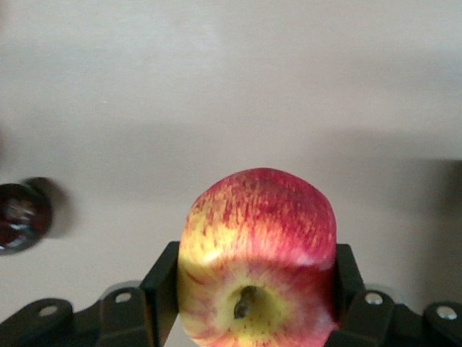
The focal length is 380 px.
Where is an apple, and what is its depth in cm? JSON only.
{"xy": [256, 263], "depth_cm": 13.1}
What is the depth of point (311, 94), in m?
0.327
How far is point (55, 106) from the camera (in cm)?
33.7
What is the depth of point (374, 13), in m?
0.312
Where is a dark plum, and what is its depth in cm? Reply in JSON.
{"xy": [9, 218], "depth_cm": 31.1}
